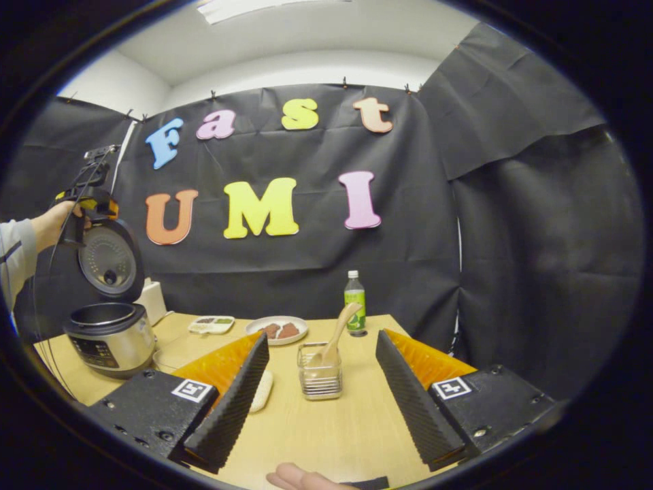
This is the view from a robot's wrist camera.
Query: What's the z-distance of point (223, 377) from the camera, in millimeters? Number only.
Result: 80
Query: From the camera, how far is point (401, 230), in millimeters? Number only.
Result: 973
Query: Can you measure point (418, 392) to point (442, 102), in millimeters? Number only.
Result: 1340
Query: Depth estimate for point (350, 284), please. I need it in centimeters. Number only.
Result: 65.9
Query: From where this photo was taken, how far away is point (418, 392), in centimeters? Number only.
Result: 6.8
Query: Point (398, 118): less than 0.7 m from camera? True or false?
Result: False
